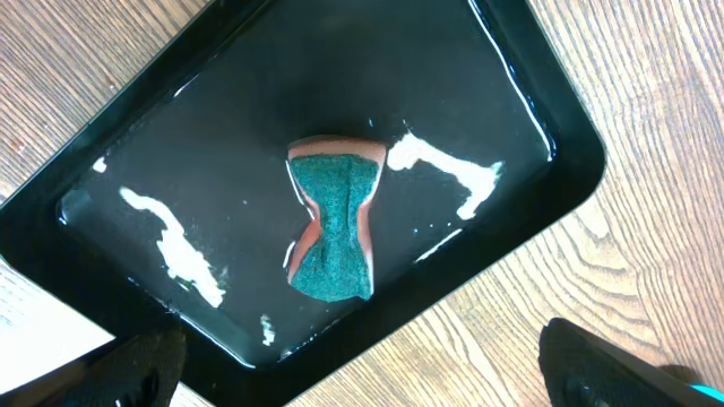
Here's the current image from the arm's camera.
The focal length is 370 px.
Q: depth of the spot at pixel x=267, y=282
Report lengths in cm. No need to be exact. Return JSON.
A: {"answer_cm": 24}
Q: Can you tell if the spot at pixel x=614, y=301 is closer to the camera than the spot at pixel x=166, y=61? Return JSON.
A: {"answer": false}
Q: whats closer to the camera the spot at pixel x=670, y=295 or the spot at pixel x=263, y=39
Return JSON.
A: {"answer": "spot at pixel x=263, y=39"}
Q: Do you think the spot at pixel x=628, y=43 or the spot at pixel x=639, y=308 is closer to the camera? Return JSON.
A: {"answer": "spot at pixel x=628, y=43"}
